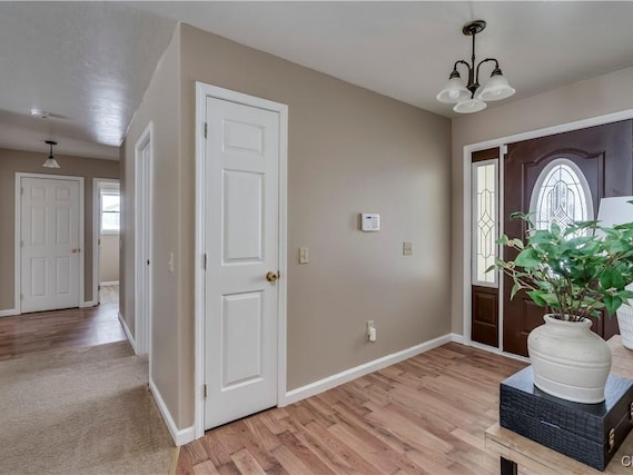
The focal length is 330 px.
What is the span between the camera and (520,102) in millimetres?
3174

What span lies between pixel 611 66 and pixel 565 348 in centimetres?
279

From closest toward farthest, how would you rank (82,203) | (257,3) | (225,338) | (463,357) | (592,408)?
(592,408) < (257,3) < (225,338) < (463,357) < (82,203)

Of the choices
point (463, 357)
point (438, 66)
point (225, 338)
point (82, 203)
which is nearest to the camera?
point (225, 338)

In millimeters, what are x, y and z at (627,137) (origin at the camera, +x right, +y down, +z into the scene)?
(2383, -767, 2573)

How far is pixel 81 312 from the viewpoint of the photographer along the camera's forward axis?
16.7ft

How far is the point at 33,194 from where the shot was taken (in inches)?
197

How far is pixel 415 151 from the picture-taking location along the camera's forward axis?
3340 mm

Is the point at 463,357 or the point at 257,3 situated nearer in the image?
the point at 257,3

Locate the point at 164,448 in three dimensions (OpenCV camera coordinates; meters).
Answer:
(-0.89, 1.23, 1.91)

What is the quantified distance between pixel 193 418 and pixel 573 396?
1.93 meters

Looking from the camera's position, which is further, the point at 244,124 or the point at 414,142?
the point at 414,142

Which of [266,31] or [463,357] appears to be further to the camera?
[463,357]

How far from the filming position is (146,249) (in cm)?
317

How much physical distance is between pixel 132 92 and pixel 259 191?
5.37 feet

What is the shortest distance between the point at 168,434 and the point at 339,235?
5.92 feet

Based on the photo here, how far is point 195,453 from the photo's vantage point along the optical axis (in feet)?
6.12

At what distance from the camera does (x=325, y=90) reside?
2613 mm

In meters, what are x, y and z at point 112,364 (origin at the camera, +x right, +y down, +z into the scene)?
(-1.94, 1.20, 3.10)

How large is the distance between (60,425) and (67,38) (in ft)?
8.16

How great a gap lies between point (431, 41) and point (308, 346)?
230 cm

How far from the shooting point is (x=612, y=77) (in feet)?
8.71

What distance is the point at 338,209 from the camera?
271 cm
